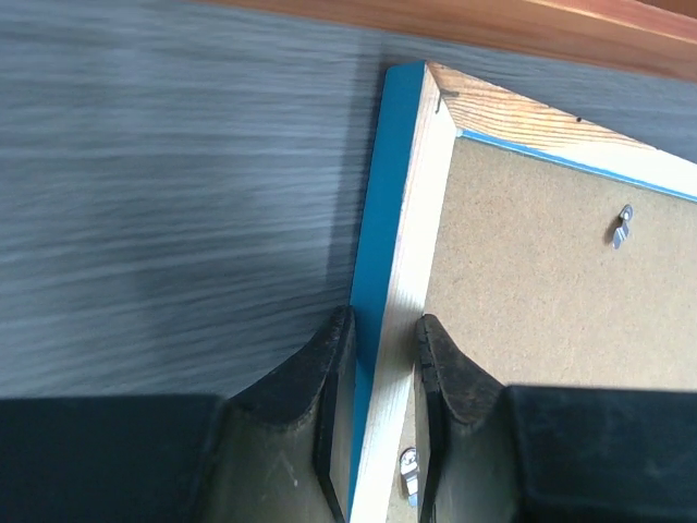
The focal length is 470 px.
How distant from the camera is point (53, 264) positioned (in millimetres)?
113

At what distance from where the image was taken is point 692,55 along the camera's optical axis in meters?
0.153

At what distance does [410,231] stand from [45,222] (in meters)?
0.089

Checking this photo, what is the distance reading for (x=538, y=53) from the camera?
163 millimetres

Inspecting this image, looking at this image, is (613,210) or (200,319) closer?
(200,319)

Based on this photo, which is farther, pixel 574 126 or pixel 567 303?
pixel 567 303

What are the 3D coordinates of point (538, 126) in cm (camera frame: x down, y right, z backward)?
(-4.5, 6.4, -15.2)

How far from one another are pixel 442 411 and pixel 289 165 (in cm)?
8.4

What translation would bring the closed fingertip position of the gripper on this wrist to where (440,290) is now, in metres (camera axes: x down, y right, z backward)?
(-0.009, 0.020, -0.008)

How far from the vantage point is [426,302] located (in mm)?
155

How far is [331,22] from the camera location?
0.132m

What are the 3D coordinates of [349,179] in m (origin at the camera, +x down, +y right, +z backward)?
(-0.025, 0.000, -0.144)

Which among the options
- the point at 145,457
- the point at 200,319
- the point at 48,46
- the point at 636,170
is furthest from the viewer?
the point at 636,170

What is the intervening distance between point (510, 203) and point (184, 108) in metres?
0.108

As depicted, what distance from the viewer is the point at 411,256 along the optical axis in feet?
0.452

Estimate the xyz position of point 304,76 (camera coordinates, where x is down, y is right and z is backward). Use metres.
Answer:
(-0.051, -0.012, -0.131)

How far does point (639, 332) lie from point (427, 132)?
178 mm

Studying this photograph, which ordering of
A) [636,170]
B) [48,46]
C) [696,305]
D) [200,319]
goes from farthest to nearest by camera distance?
[696,305] > [636,170] > [200,319] > [48,46]

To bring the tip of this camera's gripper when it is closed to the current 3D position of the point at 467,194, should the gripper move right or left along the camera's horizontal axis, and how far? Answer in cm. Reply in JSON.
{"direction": "right", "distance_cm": 2.9}

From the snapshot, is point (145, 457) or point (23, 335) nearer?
point (145, 457)

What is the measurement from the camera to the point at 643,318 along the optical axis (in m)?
0.229

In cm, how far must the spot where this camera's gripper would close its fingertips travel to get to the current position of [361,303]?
1.0

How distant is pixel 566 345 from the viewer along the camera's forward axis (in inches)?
7.81

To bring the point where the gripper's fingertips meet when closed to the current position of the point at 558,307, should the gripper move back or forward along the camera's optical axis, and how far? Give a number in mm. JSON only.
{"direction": "forward", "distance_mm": 40}

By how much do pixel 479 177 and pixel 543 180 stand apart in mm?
31

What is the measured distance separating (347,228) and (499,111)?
0.197ft

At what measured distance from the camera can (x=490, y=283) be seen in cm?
16.6
